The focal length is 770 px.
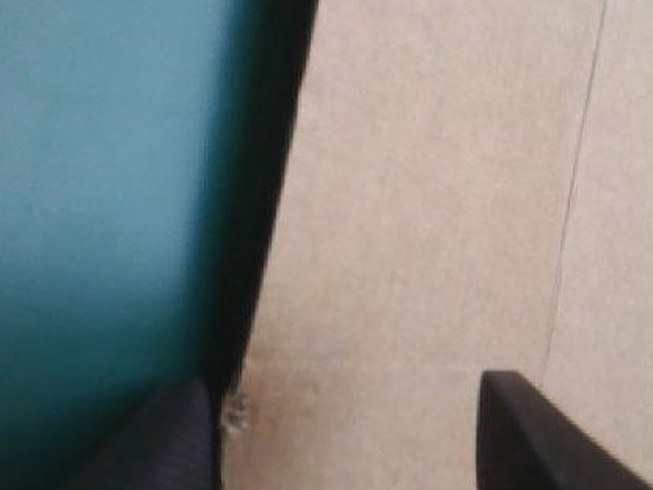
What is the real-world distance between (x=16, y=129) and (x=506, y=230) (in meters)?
0.112

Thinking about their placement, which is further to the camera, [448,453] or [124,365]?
[448,453]

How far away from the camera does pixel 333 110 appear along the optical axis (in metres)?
0.138

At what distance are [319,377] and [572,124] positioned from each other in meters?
0.098

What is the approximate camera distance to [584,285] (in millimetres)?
206

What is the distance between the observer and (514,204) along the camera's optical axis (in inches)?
7.10

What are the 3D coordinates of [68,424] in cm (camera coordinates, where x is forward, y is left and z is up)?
(11.2, 3.7, -2.6)

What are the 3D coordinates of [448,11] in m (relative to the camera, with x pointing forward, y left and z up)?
(0.157, -0.025, 0.048)

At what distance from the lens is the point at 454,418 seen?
0.559ft

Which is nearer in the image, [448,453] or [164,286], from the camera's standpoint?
[164,286]

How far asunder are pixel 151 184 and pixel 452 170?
70 mm

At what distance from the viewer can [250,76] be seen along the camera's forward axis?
0.128 metres

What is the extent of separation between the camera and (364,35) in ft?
0.465

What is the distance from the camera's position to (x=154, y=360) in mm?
120

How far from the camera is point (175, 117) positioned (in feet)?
0.395

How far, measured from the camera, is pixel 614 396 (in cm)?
22.0

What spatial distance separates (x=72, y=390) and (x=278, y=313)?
0.119ft

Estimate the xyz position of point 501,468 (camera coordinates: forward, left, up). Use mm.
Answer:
(104, -23, -30)

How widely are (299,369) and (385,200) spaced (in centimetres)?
3.7

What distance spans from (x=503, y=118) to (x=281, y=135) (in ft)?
0.206
